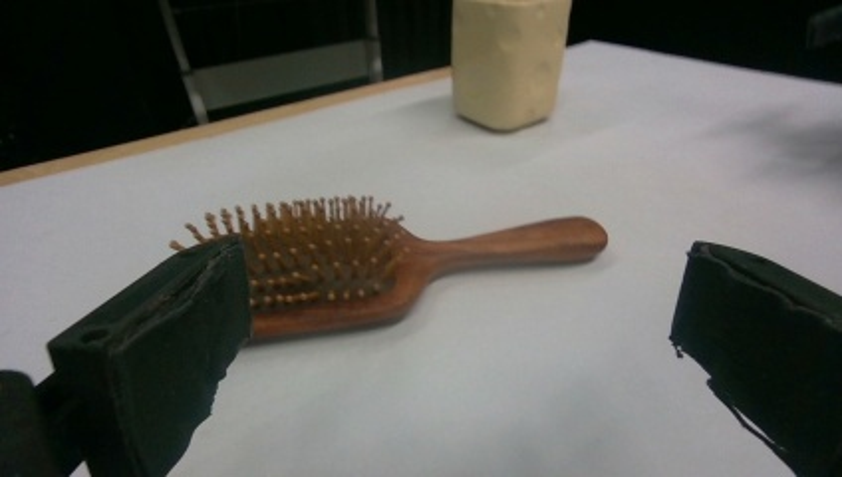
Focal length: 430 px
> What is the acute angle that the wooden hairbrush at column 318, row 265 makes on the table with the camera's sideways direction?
18°
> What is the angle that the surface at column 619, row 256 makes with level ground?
0°
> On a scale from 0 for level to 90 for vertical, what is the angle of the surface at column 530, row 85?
88°
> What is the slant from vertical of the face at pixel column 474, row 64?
2°
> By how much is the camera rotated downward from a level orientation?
36°
